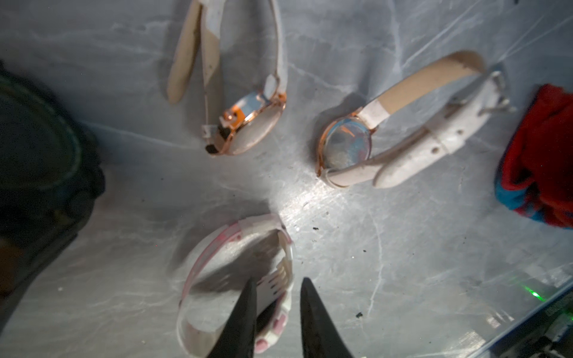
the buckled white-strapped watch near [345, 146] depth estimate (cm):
10
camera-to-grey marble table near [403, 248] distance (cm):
15
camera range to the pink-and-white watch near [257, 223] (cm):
10
